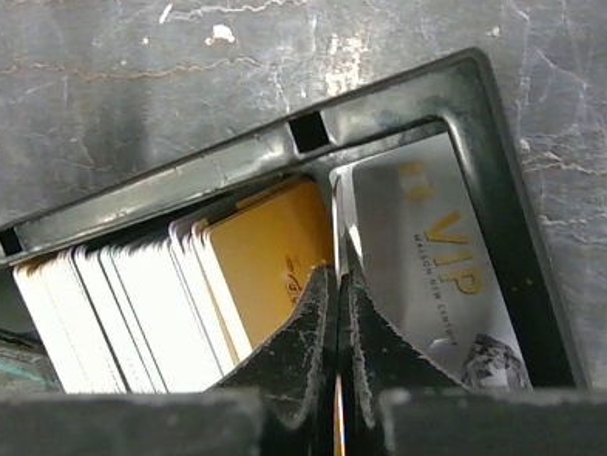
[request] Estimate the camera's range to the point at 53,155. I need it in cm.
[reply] 25.1 cm
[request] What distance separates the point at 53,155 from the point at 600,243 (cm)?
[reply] 20.7 cm
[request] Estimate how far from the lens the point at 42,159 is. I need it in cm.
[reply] 25.4 cm
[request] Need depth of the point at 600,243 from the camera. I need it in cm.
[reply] 17.4 cm
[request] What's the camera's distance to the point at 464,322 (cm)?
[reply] 19.1 cm
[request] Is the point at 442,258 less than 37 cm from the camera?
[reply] yes
